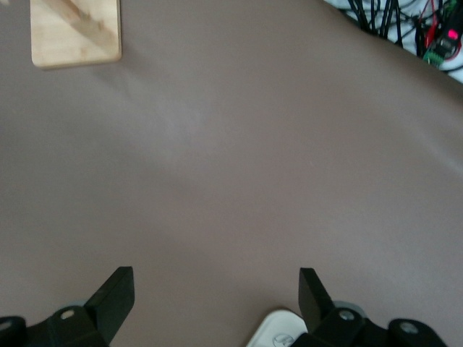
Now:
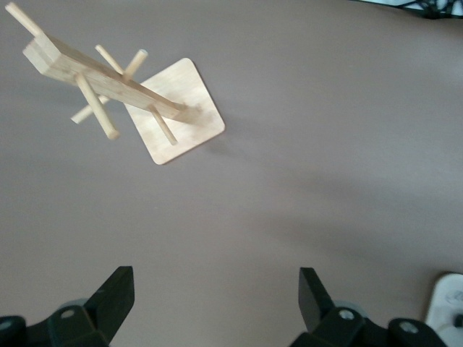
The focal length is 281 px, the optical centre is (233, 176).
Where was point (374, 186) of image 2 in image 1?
[245, 180]
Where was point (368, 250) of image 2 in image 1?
[211, 249]
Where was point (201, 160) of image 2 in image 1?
[81, 80]
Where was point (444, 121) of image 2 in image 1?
[343, 140]
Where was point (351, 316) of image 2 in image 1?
on the gripper
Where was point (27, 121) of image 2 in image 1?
out of view
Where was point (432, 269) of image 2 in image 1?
[269, 300]
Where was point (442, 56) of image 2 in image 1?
[363, 73]
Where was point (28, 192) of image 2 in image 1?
out of view
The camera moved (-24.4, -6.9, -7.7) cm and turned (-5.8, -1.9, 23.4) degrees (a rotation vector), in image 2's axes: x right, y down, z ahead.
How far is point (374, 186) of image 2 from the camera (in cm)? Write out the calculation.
Same point in image 1: (245, 180)
Lens distortion: small
Corrected for the turn = (245, 180) rotated by (5.8, 1.9, -23.4) degrees = (249, 145)
Disparity in x = 249 − 374 = -125 px
Pixels from centre = 249 − 233 = 16 px
Depth = (focal length × move right − pixels from centre × move ahead) ÷ disparity = (281 × (-24.4) − 16 × (-7.7)) ÷ (-125) = (-6856.4 − (-123.2)) ÷ (-125) = -6733.2 ÷ (-125) = 53.9 cm
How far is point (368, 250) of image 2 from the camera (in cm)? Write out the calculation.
Same point in image 1: (211, 249)
Lens distortion: small
Corrected for the turn = (211, 249) rotated by (5.8, 1.9, -23.4) degrees = (245, 221)
Disparity in x = 245 − 368 = -123 px
Pixels from centre = 245 − 233 = 12 px
Depth = (focal length × move right − pixels from centre × move ahead) ÷ disparity = (281 × (-24.4) − 12 × (-7.7)) ÷ (-123) = (-6856.4 − (-92.4)) ÷ (-123) = -6764 ÷ (-123) = 55.0 cm
